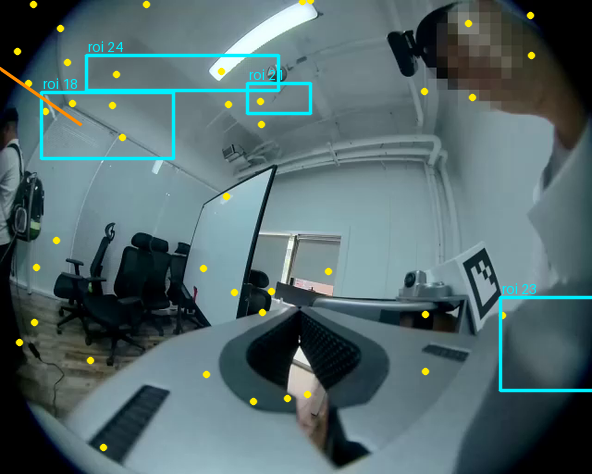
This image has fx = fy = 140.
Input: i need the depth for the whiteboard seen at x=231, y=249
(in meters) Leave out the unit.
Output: 0.66
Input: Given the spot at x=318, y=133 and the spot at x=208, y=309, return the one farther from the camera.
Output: spot at x=318, y=133
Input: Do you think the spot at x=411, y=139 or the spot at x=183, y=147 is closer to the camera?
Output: spot at x=411, y=139
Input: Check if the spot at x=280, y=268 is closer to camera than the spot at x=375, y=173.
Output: no
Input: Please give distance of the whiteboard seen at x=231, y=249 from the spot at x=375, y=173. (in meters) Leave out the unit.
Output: 1.98
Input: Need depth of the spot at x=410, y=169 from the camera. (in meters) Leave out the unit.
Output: 1.45
